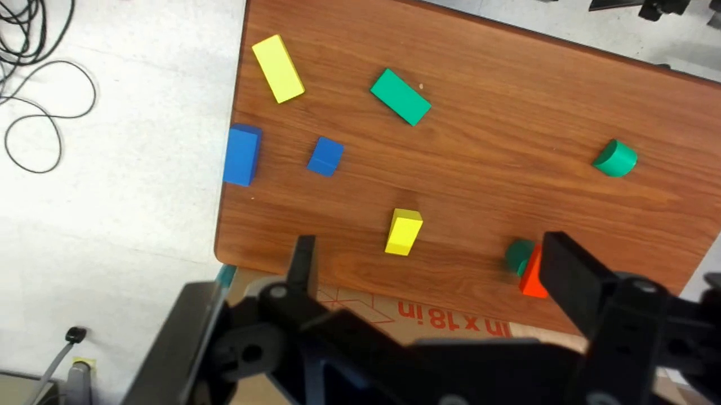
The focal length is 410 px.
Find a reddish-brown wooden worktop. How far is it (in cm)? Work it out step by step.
Location: (490, 151)
Endpoints: (444, 307), (502, 26)
Apparent span = √((502 − 444)² + (307 − 26)²) = 287 px
Real span ≈ 33.0 cm
Distance from the camera = focal length × real span / apparent span = 410 × 33.0 / 287 = 47.1 cm
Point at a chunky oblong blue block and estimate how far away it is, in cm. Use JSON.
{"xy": [241, 157], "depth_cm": 42.3}
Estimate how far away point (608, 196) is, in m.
0.476
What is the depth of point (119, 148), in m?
1.202
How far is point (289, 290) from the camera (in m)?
0.115
